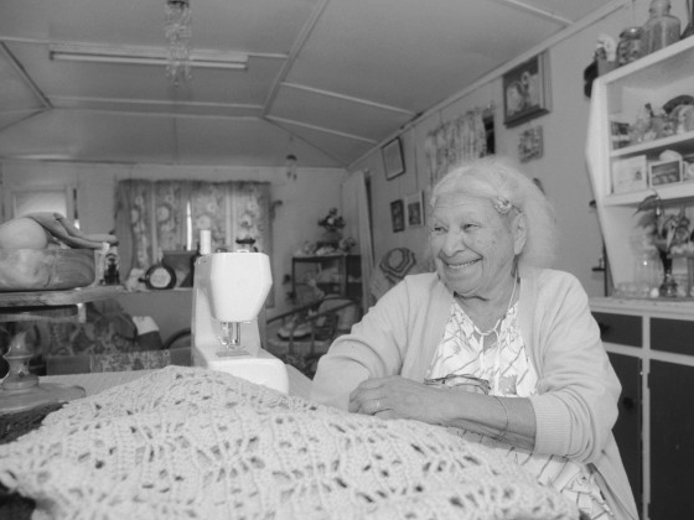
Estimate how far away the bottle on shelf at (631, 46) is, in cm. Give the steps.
Edge pixels: (628, 27), (626, 64)
Actual size ≈ 17.4 cm
Size in pixels = √((628 − 626)² + (64 − 27)²) = 37 px
Focal length ≈ 570 px
Distance from the camera = focal length × actual size / size in pixels = 570 × 17.4 / 37 = 268.1 cm
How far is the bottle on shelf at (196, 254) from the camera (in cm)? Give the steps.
Edge pixels: (209, 229), (187, 287)
Actual size ≈ 16.5 cm
Size in pixels = √((209 − 187)² + (287 − 229)²) = 62 px
Distance from the camera = focal length × actual size / size in pixels = 570 × 16.5 / 62 = 151.7 cm
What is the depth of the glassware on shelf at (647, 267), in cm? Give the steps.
Edge pixels: (649, 238), (647, 297)
Actual size ≈ 29.2 cm
Size in pixels = √((649 − 647)² + (297 − 238)²) = 59 px
Distance from the camera = focal length × actual size / size in pixels = 570 × 29.2 / 59 = 282.1 cm
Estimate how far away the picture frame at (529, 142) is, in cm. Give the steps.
Edge pixels: (530, 127), (530, 161)
Actual size ≈ 23.4 cm
Size in pixels = 161 − 127 = 34 px
Distance from the camera = focal length × actual size / size in pixels = 570 × 23.4 / 34 = 392.3 cm
